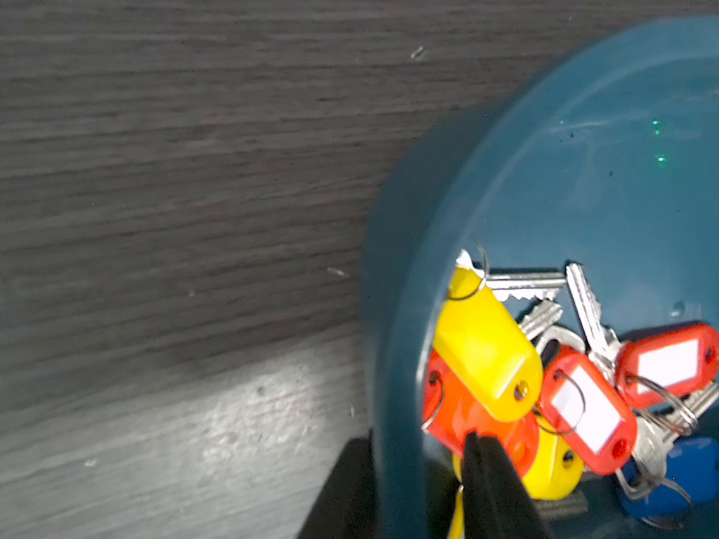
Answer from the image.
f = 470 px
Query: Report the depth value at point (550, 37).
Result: 120 millimeters
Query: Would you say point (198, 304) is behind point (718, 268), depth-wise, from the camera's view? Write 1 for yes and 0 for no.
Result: 0
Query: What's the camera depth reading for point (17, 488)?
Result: 117 millimeters
